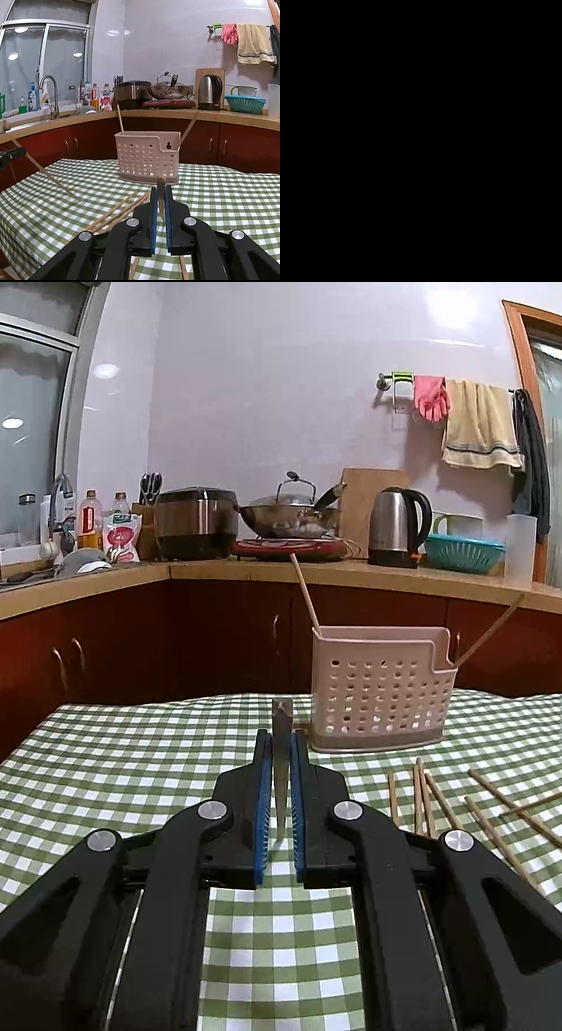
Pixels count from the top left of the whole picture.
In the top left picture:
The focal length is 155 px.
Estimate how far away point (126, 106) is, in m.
1.151
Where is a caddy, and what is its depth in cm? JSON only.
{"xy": [148, 157], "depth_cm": 42.9}
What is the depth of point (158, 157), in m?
0.425
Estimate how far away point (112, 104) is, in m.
1.335
